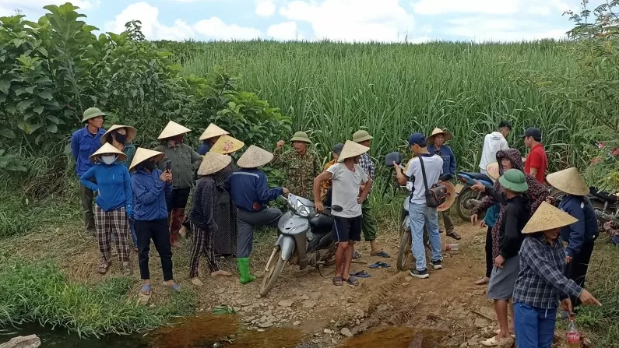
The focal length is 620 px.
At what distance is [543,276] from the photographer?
404 cm

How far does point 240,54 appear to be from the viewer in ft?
56.4

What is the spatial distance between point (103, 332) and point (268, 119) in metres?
4.16

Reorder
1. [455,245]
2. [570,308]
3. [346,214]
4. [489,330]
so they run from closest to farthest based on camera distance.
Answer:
[570,308] < [489,330] < [346,214] < [455,245]

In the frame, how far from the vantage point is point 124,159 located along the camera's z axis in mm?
7027

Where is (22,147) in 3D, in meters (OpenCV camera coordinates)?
(-4.18, -0.38, 9.49)

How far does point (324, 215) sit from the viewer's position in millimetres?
7197

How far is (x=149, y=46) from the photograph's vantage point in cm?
940

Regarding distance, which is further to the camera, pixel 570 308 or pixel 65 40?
pixel 65 40

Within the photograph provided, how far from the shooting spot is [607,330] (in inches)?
205

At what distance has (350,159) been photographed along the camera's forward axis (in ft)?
22.2

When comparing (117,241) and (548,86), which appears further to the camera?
(117,241)

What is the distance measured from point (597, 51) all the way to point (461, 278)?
9.62ft

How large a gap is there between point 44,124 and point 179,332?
14.6ft

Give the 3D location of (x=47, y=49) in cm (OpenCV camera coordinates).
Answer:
(-365, -174, 907)

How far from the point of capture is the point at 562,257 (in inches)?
168

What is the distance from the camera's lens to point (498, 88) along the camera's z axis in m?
10.8

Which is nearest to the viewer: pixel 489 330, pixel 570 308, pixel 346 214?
pixel 570 308

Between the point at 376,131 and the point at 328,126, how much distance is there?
31.5 inches

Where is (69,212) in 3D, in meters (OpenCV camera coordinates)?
(-3.33, 0.55, 8.97)

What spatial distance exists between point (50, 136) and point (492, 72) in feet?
24.9

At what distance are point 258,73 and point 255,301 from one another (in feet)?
19.5

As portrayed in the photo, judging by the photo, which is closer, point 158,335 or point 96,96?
point 158,335
